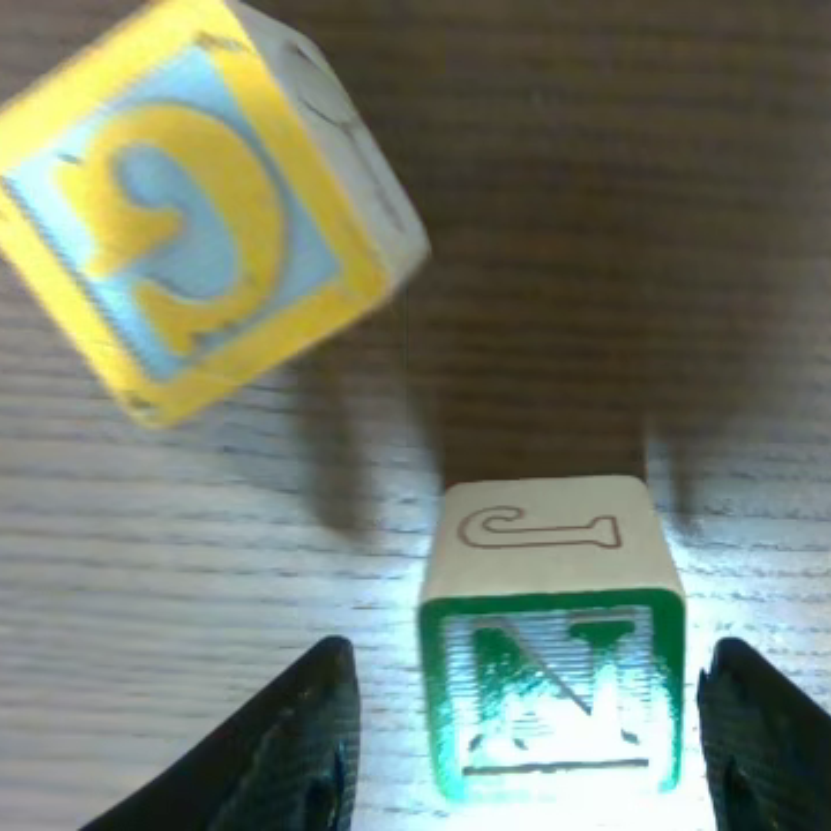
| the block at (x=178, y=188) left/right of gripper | left |
